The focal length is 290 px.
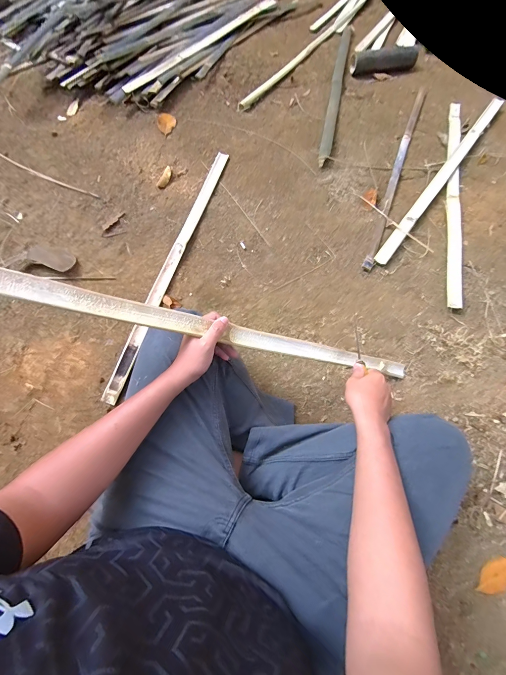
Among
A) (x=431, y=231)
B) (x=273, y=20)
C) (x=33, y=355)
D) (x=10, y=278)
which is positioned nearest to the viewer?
(x=10, y=278)

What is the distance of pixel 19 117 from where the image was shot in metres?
1.202

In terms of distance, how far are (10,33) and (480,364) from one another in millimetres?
2402

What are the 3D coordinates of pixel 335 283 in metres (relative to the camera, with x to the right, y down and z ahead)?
(0.236, -0.154, 0.843)

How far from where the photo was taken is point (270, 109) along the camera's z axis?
1154 mm

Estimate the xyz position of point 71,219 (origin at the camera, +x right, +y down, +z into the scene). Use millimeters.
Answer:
(-598, -391, 972)

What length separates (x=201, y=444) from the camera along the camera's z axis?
0.490 m

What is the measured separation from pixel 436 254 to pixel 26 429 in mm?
1219

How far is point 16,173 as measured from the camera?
1.080 m

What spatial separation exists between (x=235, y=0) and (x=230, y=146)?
89.8 centimetres

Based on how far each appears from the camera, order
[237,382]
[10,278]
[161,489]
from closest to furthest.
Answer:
1. [10,278]
2. [161,489]
3. [237,382]

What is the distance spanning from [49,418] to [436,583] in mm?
954

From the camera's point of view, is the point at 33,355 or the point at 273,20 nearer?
the point at 33,355

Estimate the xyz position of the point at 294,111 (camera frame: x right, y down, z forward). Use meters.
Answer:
(0.159, -0.863, 1.126)

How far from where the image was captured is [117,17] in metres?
1.165

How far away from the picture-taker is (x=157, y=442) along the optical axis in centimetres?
47.5

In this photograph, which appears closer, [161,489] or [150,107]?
[161,489]

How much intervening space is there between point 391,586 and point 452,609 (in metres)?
0.478

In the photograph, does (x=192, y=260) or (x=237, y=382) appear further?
(x=192, y=260)

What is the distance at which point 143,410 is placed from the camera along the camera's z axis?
443mm

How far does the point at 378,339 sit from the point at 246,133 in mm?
897

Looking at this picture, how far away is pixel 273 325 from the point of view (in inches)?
31.53

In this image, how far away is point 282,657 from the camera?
0.260 m
